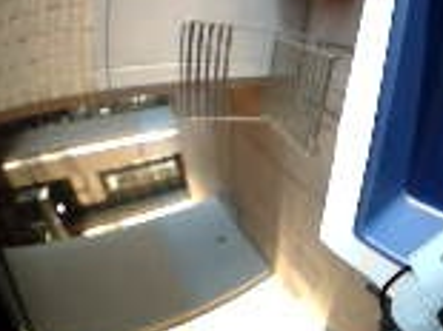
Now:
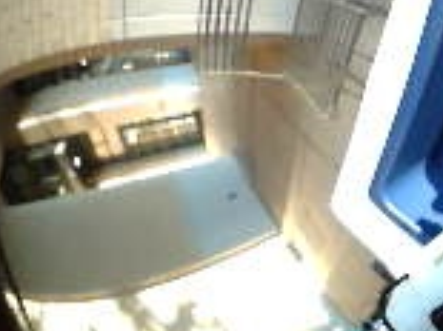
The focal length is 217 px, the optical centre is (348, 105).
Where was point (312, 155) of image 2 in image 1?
[297, 193]
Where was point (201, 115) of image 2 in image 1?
[181, 159]
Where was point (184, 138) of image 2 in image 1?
[166, 183]
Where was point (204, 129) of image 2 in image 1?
[185, 174]
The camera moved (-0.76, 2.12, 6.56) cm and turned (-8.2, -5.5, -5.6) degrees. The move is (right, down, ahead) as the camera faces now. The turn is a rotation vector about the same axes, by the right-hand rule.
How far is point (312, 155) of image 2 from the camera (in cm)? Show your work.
Match in image 1: (297, 193)
Lens distortion: too large to triangulate
Depth by eye ≈ 188.5 cm
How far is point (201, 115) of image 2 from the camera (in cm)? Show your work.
Match in image 1: (181, 159)
Lens distortion: too large to triangulate
Depth by eye ≈ 394.3 cm
